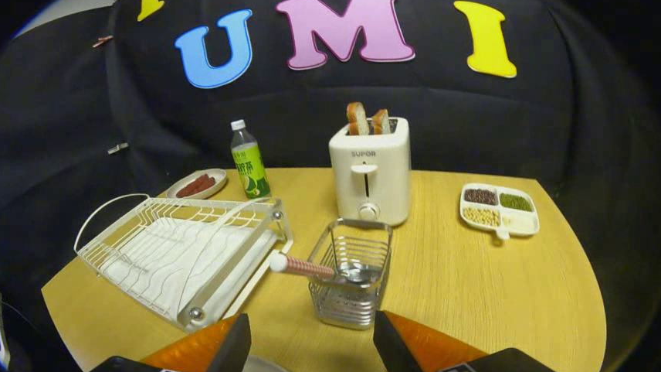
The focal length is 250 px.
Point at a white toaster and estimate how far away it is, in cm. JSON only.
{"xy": [370, 157], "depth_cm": 34.0}
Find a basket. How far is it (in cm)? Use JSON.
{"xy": [353, 250], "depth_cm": 30.8}
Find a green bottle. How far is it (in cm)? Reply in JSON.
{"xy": [246, 153], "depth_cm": 49.8}
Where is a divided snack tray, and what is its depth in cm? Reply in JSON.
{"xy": [517, 220], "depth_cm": 33.0}
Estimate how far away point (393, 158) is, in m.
0.334
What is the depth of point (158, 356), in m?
0.080
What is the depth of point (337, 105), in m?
0.637
